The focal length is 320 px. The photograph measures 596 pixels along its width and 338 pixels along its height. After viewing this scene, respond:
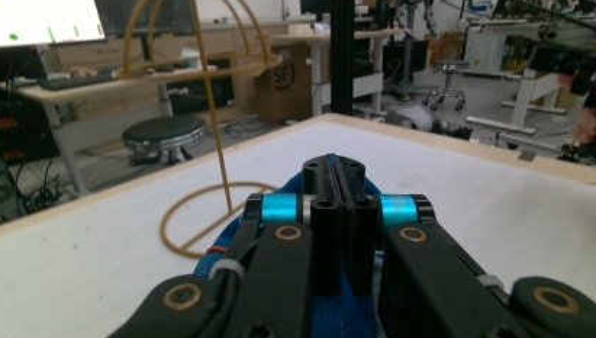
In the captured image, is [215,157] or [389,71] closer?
[215,157]

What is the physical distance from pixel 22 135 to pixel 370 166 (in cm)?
263.1

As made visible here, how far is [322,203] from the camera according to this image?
0.289 ft

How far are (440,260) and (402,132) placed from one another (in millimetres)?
599

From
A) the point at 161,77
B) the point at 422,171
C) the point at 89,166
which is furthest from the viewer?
the point at 89,166

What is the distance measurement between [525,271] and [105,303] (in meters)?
0.369

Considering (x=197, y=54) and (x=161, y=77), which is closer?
(x=161, y=77)

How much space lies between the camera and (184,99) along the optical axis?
2.678 meters

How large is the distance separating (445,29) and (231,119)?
386.0 cm

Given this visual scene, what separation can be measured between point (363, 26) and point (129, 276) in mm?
3590

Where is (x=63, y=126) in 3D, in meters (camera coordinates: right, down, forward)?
(-1.136, -0.203, 1.517)

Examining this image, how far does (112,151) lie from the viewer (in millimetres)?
2396

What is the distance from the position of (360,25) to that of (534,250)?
3506mm

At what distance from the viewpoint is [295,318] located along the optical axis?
1.94 inches

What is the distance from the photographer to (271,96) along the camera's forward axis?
2623mm

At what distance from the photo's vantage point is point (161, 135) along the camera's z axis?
116.2cm

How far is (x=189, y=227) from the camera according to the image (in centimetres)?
36.5

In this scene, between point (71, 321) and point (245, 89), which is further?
point (245, 89)

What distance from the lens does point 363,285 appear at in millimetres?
84

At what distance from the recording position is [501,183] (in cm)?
42.2

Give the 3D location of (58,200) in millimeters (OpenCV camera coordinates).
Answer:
(-1269, 169, 1665)

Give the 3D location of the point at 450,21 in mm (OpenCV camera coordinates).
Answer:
(2359, -2294, 4823)

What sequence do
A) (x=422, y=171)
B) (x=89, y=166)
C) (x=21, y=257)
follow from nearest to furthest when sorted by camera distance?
(x=21, y=257), (x=422, y=171), (x=89, y=166)
